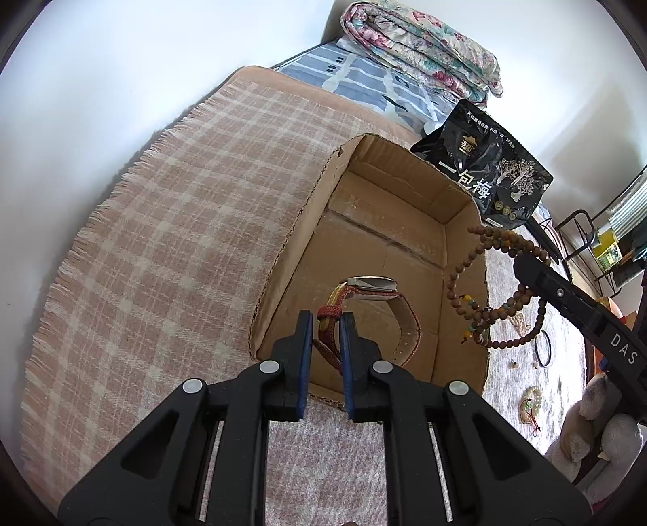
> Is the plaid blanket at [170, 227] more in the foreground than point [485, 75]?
yes
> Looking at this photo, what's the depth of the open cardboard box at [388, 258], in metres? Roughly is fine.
0.25 metres
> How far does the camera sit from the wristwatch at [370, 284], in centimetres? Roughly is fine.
13 centimetres
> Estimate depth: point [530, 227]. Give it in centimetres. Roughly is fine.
43 centimetres
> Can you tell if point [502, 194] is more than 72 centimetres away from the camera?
no
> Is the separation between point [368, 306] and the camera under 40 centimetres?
yes
